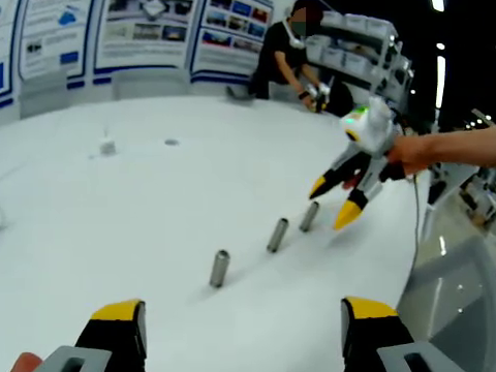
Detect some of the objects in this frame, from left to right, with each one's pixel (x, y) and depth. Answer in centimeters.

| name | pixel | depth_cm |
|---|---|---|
| silver metal cylinder | [221, 261] | 21.4 |
| silver metal cylinder | [281, 228] | 28.0 |
| silver metal cylinder | [312, 211] | 33.4 |
| white storage bin | [334, 58] | 207.7 |
| white storage bin | [354, 64] | 191.4 |

